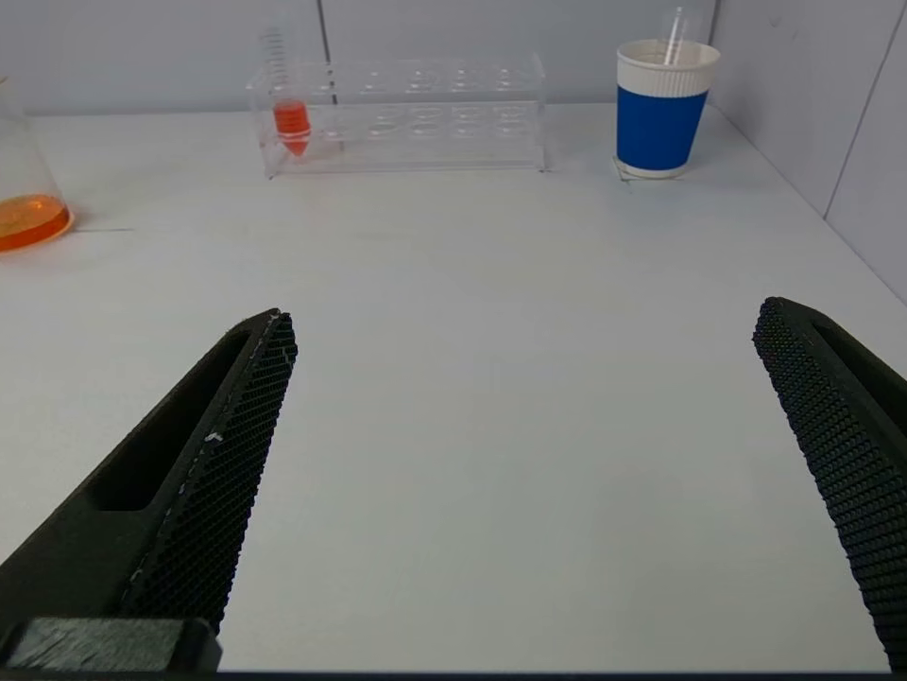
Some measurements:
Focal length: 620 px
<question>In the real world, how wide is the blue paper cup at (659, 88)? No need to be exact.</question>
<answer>approx. 6cm</answer>
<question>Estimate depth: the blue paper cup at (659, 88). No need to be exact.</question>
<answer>approx. 45cm</answer>
